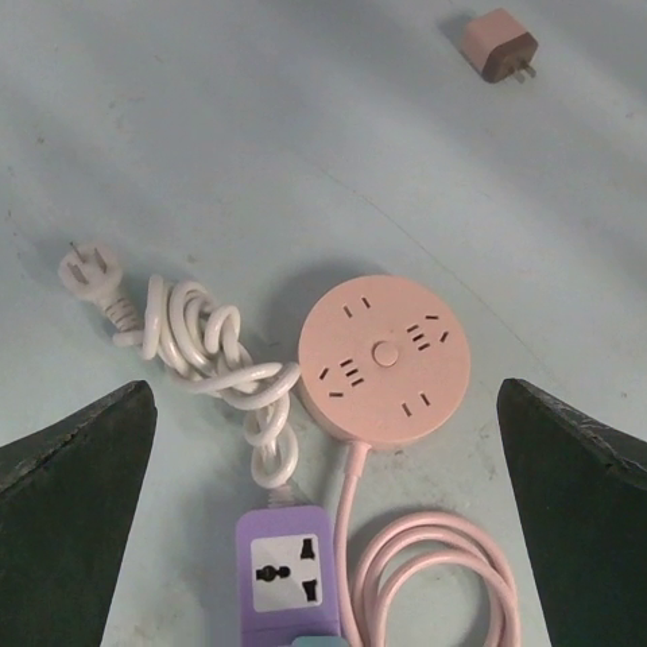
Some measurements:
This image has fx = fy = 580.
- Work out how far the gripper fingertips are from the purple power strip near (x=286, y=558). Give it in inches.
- 6.7 inches
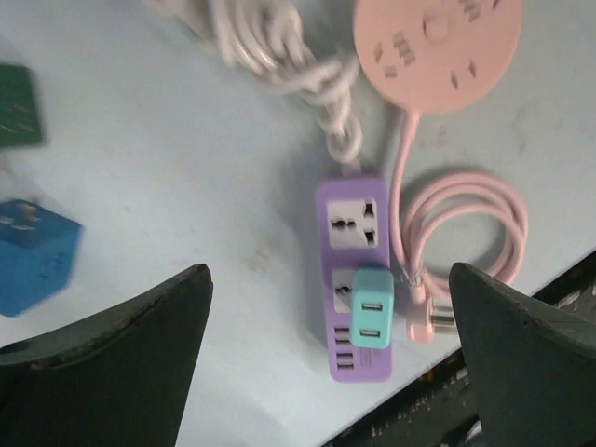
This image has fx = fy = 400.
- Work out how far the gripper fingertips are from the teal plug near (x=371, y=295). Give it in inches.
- 3.8 inches
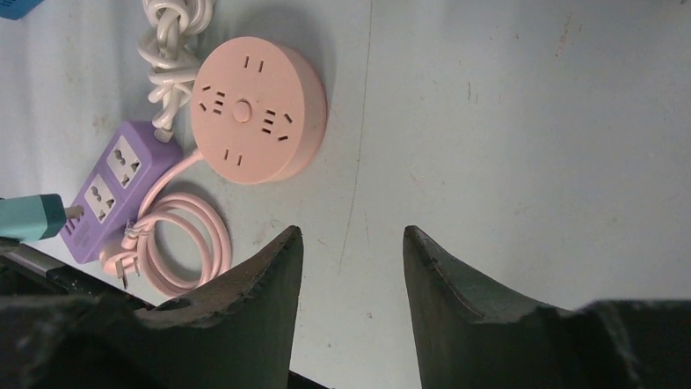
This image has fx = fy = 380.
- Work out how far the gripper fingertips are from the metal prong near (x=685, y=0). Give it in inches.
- 7.6 inches
